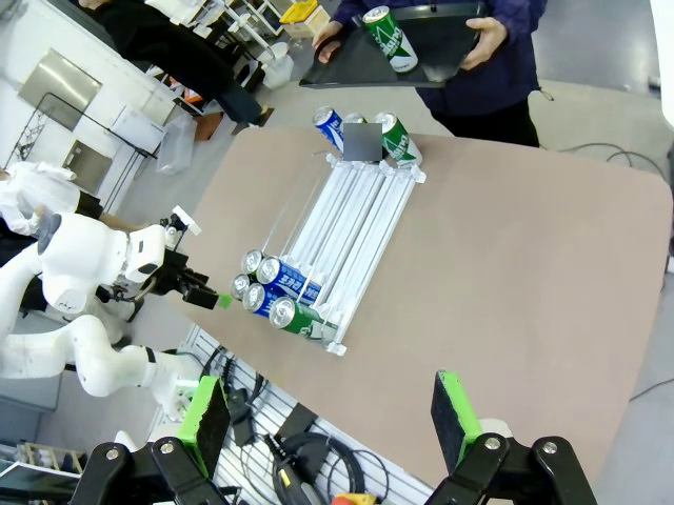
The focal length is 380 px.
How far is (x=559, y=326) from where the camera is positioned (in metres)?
0.498

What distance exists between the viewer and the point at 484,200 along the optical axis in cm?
63.8

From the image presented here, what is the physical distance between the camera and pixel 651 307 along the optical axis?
1.392ft

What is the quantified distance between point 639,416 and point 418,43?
4.402 feet

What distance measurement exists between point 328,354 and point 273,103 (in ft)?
8.540

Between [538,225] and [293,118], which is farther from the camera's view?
[293,118]

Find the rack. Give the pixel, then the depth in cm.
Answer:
[348,210], 78.9 cm

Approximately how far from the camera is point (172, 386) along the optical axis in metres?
0.971

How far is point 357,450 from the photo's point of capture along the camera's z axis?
746 millimetres

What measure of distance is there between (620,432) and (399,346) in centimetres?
104.4

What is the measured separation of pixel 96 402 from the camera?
2.918m

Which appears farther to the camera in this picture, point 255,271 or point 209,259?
point 209,259

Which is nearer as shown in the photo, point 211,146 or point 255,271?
point 255,271

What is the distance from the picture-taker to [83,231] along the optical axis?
0.474 m

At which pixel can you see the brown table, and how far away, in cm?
[506,264], 57.8 cm

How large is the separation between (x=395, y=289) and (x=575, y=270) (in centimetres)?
30.9

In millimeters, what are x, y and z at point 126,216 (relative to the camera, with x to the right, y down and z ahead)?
(-2205, -474, 3588)

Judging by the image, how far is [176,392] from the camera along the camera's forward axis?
38.52 inches

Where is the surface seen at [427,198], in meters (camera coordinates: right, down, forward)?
(0.167, -0.119, 0.704)
